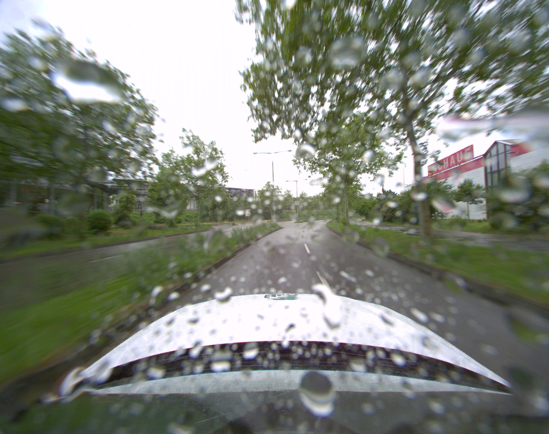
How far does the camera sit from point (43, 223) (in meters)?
14.1

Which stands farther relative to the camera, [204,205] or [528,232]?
[204,205]

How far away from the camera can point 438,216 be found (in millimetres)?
20028

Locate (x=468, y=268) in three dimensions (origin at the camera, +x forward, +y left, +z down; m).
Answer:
(5.05, -4.68, 1.28)

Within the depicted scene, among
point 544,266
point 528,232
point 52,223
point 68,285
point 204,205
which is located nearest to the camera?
point 68,285

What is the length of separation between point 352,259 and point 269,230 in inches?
505

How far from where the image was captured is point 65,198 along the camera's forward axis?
29.7 meters

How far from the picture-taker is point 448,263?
5665 millimetres

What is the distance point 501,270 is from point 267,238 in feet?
38.8

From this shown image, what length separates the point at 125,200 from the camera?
5120 cm

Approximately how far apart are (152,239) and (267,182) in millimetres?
43053

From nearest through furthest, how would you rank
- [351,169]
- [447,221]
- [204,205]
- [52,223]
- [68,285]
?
[68,285] < [52,223] < [447,221] < [351,169] < [204,205]

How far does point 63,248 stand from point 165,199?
2400 cm

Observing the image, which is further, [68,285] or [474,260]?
[474,260]

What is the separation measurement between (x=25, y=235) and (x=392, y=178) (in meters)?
31.2

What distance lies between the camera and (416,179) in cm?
890

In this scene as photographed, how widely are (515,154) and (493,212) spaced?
65.2 ft

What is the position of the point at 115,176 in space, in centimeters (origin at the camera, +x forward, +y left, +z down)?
(1505, 1192, -285)

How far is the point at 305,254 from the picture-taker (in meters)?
8.50

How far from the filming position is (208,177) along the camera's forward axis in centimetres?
2656

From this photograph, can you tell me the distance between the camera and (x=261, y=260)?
24.6 feet

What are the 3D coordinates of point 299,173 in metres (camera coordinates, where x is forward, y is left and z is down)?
(23.92, -2.50, -4.90)

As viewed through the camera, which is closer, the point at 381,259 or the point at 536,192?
the point at 381,259
